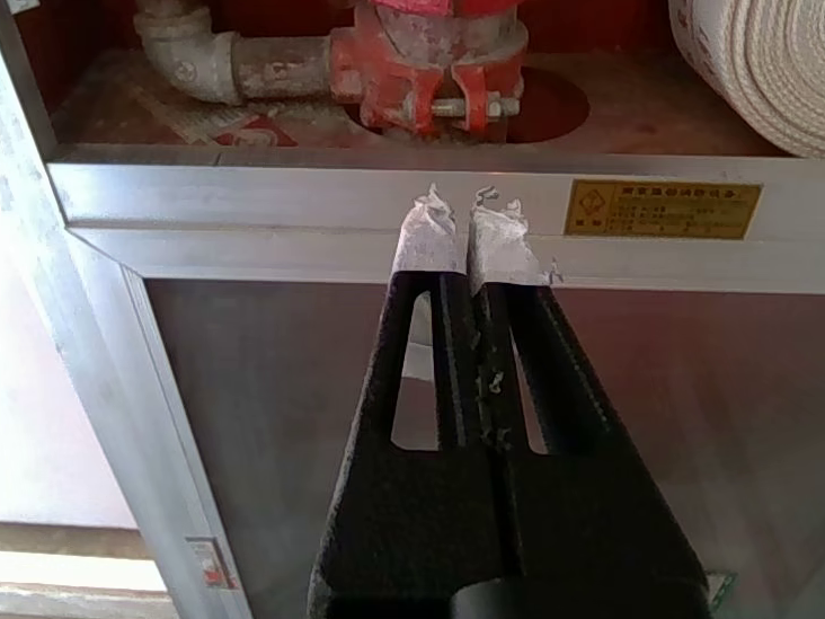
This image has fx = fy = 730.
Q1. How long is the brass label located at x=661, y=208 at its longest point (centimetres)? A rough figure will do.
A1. ~9 centimeters

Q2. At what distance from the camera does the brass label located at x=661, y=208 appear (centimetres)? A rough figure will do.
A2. ~36 centimeters

